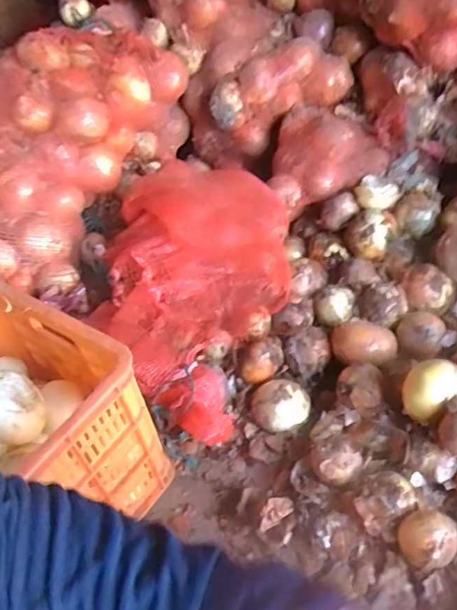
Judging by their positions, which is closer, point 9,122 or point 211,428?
point 211,428

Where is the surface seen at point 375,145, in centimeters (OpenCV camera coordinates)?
(33.0, -34.7, 122.9)

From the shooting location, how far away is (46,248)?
1.179 m

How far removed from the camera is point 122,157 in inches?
51.39

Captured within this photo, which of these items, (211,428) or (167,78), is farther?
(167,78)

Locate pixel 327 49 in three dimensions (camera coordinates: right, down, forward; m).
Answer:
(0.249, -0.620, 1.395)

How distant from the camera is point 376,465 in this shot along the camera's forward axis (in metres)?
0.840

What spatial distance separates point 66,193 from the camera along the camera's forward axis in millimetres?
1204

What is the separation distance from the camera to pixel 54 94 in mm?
1233

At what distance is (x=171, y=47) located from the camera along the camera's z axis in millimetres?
1339

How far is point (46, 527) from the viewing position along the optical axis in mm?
344

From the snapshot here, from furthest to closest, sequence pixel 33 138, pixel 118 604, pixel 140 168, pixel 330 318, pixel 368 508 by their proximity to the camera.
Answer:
1. pixel 140 168
2. pixel 33 138
3. pixel 330 318
4. pixel 368 508
5. pixel 118 604

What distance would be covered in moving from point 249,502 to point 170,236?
53.8cm

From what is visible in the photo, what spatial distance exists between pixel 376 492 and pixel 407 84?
2.853 ft

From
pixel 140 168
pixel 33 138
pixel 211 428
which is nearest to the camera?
pixel 211 428

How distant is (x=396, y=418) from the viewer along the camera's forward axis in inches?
33.81

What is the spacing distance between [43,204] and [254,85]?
54.2 centimetres

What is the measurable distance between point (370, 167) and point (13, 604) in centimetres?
111.2

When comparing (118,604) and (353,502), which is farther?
(353,502)

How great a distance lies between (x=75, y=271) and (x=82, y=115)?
0.320 m

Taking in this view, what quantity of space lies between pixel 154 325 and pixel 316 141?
0.555 meters

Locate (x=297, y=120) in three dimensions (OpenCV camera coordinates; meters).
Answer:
(0.165, -0.422, 1.304)

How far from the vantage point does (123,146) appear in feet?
4.264
